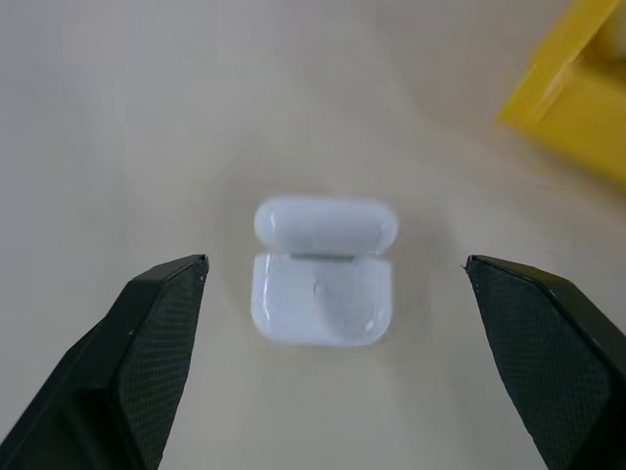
Q1. Relative to point (509,279), how far back does the small rounded glossy white case at (321,295) sit?
(A) 4 centimetres
(B) 7 centimetres
(C) 13 centimetres
(D) 23 centimetres
A1. A

Q2. which is nearer, point (548,320) or point (322,308)
(A) point (548,320)
(B) point (322,308)
A2. A

Q3. How far does point (154,301) lie from the point of view of this shot?
(A) 5 centimetres
(B) 7 centimetres
(C) 3 centimetres
A3. B

Q4. Are the camera and point (367,322) separated by more than 6 centimetres?
(A) No
(B) Yes
A4. B

Q5. What is the distance between the camera and point (335,331)?
(A) 7 centimetres
(B) 12 centimetres
A5. B

Q6. How far from point (548,320) is the small rounded glossy white case at (321,295)?
(A) 14 centimetres
(B) 28 centimetres
(C) 3 centimetres
(D) 7 centimetres
A6. D

